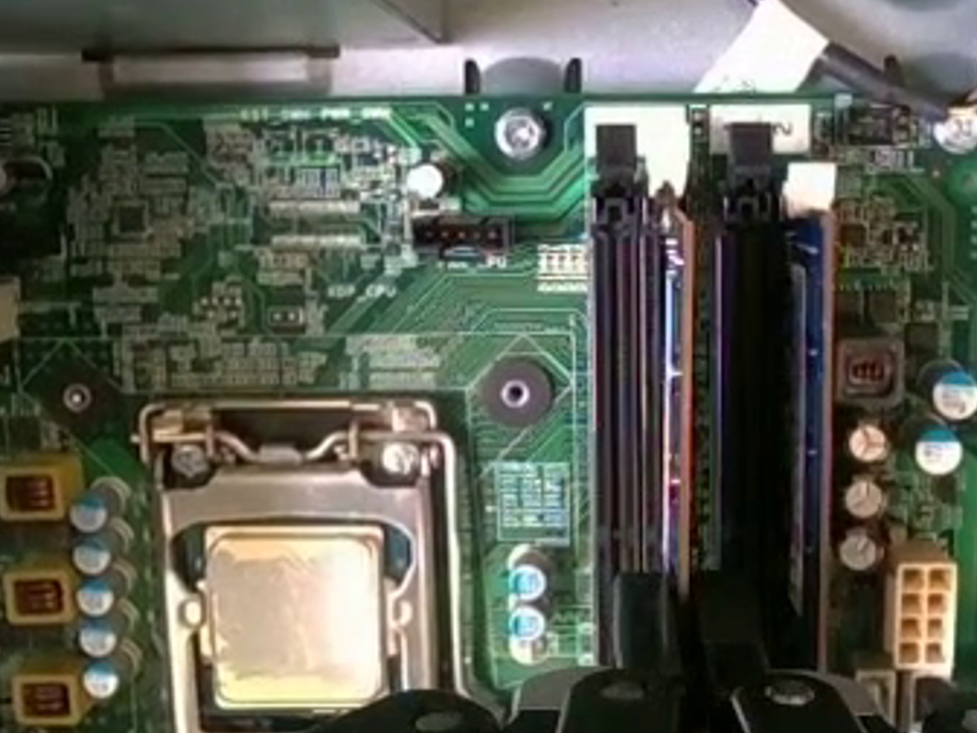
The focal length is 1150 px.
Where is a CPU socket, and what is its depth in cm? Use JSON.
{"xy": [306, 510], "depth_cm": 19.3}
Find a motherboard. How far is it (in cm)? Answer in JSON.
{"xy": [111, 443], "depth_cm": 19.6}
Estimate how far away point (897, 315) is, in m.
0.192
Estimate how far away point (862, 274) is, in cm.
19.1
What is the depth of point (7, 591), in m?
0.192
